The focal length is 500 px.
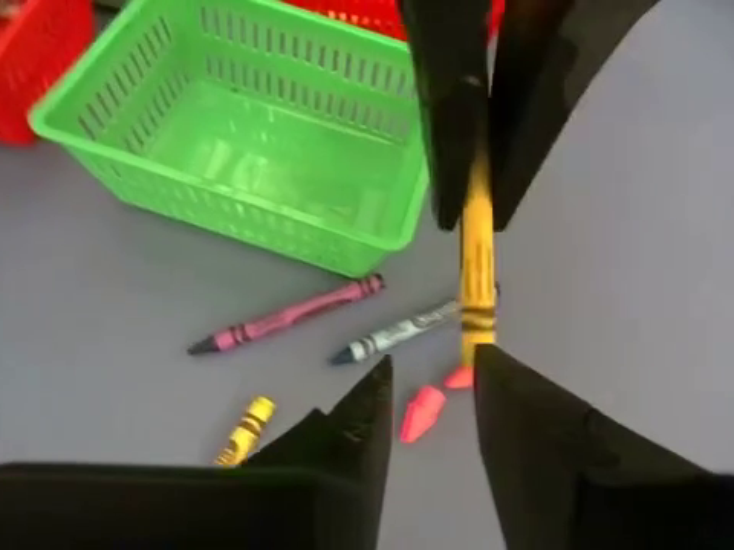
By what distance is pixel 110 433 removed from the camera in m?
0.195

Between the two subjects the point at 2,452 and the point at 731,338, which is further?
the point at 731,338

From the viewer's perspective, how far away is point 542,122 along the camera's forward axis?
110 millimetres

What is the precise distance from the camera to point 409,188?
214mm

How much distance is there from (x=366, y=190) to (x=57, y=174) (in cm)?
15.3

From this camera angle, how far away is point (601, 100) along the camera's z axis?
0.323 metres

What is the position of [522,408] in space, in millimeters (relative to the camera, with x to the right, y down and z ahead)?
(23, 20, 74)

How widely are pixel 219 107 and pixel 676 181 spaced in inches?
10.82

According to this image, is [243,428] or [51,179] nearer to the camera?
[243,428]

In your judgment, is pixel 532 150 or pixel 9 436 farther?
pixel 9 436

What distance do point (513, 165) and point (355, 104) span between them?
0.160m

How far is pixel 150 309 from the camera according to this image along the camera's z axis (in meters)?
0.220

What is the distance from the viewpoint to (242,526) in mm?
36

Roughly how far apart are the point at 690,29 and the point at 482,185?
37.2 centimetres

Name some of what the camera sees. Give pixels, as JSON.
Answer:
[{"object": "yellow-orange crayon", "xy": [476, 275]}]

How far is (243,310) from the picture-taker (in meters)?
0.226

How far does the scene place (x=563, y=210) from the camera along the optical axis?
277mm

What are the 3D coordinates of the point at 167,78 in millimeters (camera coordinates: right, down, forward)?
(-103, -102, 257)
